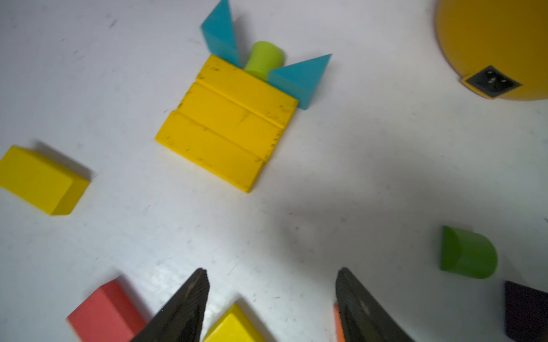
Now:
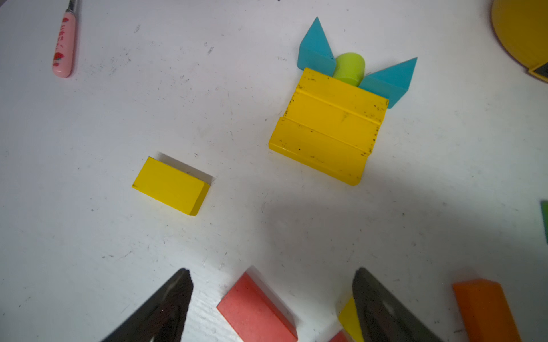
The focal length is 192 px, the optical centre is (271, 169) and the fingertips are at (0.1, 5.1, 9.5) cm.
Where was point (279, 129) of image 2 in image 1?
[169, 124]
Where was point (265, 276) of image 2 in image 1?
[137, 285]
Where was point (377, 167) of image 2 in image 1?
[279, 174]
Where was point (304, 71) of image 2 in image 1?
[208, 58]
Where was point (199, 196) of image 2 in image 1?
[66, 195]
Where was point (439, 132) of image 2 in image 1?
[353, 140]
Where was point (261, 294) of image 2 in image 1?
[126, 303]
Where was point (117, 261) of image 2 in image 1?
out of view
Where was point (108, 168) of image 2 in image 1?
out of view
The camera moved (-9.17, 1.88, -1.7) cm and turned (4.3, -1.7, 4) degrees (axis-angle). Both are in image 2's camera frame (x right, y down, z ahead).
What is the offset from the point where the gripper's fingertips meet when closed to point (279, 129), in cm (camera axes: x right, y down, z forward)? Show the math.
In image 1: (169, 124)
Lens distortion: small
With the camera's turn undone = (169, 124) rotated by (-4.3, 1.7, -4) degrees = (175, 146)
Shift in x = 175 - 279 = -104 px
Pixels from centre = 175 - 271 = -96 px
Depth = (focal length * move right - pixels from centre * move ahead) / shift = (192 * (-9.17) - (-96) * (-1.7)) / (-104) = (-1760.64 - 163.2) / (-104) = -1923.84 / (-104) = 18.5 cm
Right of the camera: about 0.8 cm
Down from the camera: about -3.6 cm
Offset = (right, down, depth) - fingertips = (0.8, -3.6, 18.5) - (0.1, 5.1, 9.5) = (0.7, -8.7, 9.0) cm
Would closing now pinch that exact spot? no
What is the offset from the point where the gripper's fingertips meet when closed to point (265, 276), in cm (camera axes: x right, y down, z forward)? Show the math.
In image 1: (137, 285)
Lens distortion: small
With the camera's turn undone = (137, 285) rotated by (-4.3, 1.7, -4) degrees = (148, 312)
Shift in x = 148 - 265 = -117 px
Pixels from centre = 148 - 271 = -123 px
Depth = (focal length * move right - pixels from centre * move ahead) / shift = (192 * (-9.17) - (-123) * (-1.7)) / (-117) = (-1760.64 - 209.1) / (-117) = -1969.74 / (-117) = 16.8 cm
Right of the camera: about -0.5 cm
Down from the camera: about 8.7 cm
Offset = (right, down, depth) - fingertips = (-0.5, 8.7, 16.8) - (0.1, 5.1, 9.5) = (-0.6, 3.6, 7.3) cm
Would closing now pinch that exact spot? no
